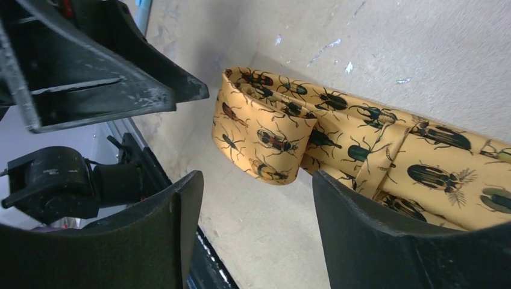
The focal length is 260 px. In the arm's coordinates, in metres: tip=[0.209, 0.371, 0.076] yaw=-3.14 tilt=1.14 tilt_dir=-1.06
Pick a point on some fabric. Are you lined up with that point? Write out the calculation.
Fabric: at (425, 167)
Spot straight below the gripper: (281, 173)
Gap right in the picture ≈ 0.071 m
Gap up in the picture ≈ 0.006 m
Picture right, in the arm's axes = (cos(yaw), sin(yaw)) = (cos(-3.14), sin(-3.14)) = (-1.000, -0.002)
Picture up, in the arm's axes = (-sin(yaw), cos(yaw)) = (0.002, -1.000)
Move = gap right × picture right + gap up × picture up = 0.071 × (-1.000, -0.002) + 0.006 × (0.002, -1.000) = (-0.071, -0.006) m
Target = tip + move = (0.209, 0.371) + (-0.071, -0.006) = (0.138, 0.365) m
Distance to move = √((-0.071)² + (-0.006)²) = 0.071 m
Lined up (within 0.02 m)? 0.071 ≥ 0.02, so no
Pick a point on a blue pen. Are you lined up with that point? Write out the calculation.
Blue pen: at (144, 19)
Spot straight below the gripper: (281, 173)
Gap right in the picture ≈ -0.299 m
Gap up in the picture ≈ 0.219 m
Picture right, in the arm's axes = (cos(yaw), sin(yaw)) = (cos(-3.14), sin(-3.14)) = (-1.000, -0.002)
Picture up, in the arm's axes = (-sin(yaw), cos(yaw)) = (0.002, -1.000)
Move = gap right × picture right + gap up × picture up = -0.299 × (-1.000, -0.002) + 0.219 × (0.002, -1.000) = (0.299, -0.218) m
Target = tip + move = (0.209, 0.371) + (0.299, -0.218) = (0.508, 0.153) m
Distance to move = √(0.299² + (-0.218)²) = 0.370 m
Lined up (within 0.02 m)? 0.370 ≥ 0.02, so no
